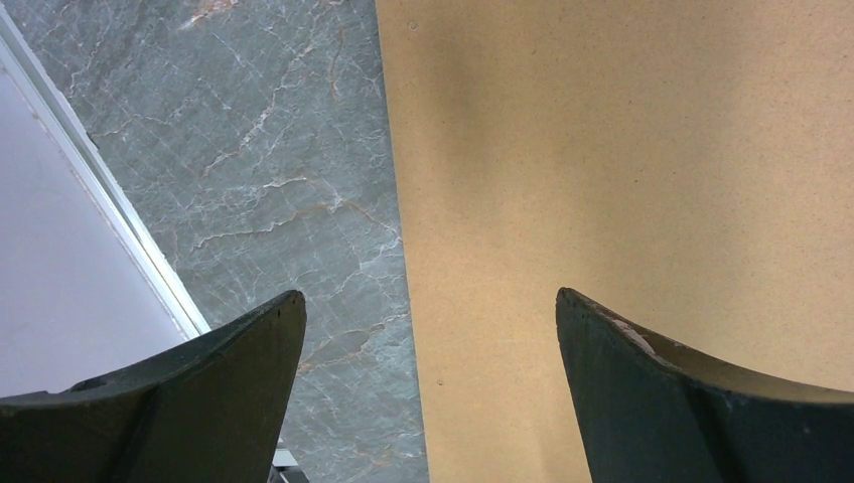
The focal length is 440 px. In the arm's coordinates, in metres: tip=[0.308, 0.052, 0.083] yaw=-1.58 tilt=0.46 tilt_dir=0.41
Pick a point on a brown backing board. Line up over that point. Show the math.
Brown backing board: at (623, 130)
Where the gripper would land: (458, 215)
Error right in the image ≈ 0.069 m
Error up in the image ≈ 0.044 m
Image right, in the arm's axes = (cos(yaw), sin(yaw)) = (cos(-1.58), sin(-1.58)) = (-0.009, -1.000)
Image up, in the arm's axes = (-sin(yaw), cos(yaw)) = (1.000, -0.009)
Move = error right × image right + error up × image up = 0.069 × (-0.009, -1.000) + 0.044 × (1.000, -0.009) = (0.043, -0.069) m
New position = tip + move = (0.308, 0.052) + (0.043, -0.069) = (0.351, -0.017) m
Distance to move = √(0.043² + (-0.069)²) = 0.081 m
Lined up before the move (within 0.02 m)? 0.081 ≥ 0.02, so no
